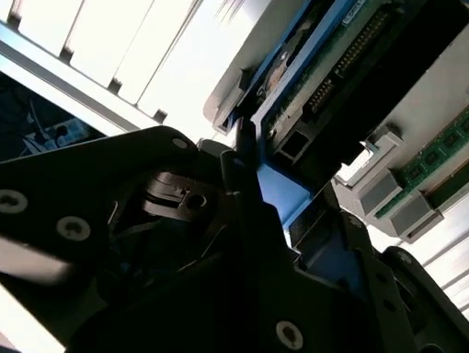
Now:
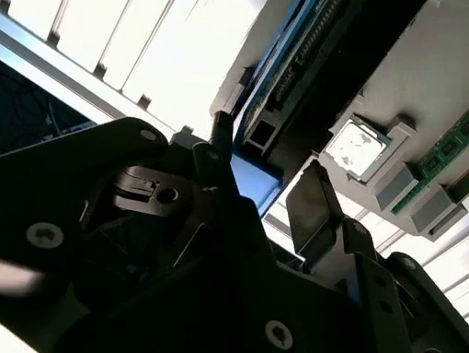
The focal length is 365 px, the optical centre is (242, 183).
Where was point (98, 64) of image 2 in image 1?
[113, 80]
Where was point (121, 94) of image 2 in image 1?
[137, 108]
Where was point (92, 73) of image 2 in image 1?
[106, 88]
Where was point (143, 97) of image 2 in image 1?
[159, 111]
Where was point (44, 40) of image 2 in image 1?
[56, 55]
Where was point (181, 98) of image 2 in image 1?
[197, 111]
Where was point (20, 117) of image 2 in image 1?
[0, 116]
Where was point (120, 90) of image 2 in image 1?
[136, 105]
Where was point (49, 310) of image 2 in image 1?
on the gripper
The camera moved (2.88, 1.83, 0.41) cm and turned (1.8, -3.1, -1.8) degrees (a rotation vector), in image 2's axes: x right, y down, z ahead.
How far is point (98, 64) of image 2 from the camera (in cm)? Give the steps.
Same point in image 1: (113, 80)
Lens distortion: small
Corrected for the turn = (113, 80) rotated by (-1.8, 3.1, 1.8) degrees = (139, 90)
Parallax in x = 139 - 98 = 41 px
Pixels from centre = 139 - 242 = -103 px
Depth = (focal length × move right - pixels from centre × move ahead) / parallax = (365 × 2.88 - (-103) × 0.41) / 41 = (1051.2 - (-42.23)) / 41 = 1093.43 / 41 = 26.7 cm
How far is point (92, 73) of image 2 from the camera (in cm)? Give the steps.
Same point in image 1: (106, 88)
Lens distortion: small
Corrected for the turn = (106, 88) rotated by (-1.8, 3.1, 1.8) degrees = (132, 98)
Parallax in x = 132 - 92 = 40 px
Pixels from centre = 132 - 242 = -110 px
Depth = (focal length × move right - pixels from centre × move ahead) / parallax = (365 × 2.88 - (-110) × 0.41) / 40 = (1051.2 - (-45.1)) / 40 = 1096.3 / 40 = 27.4 cm
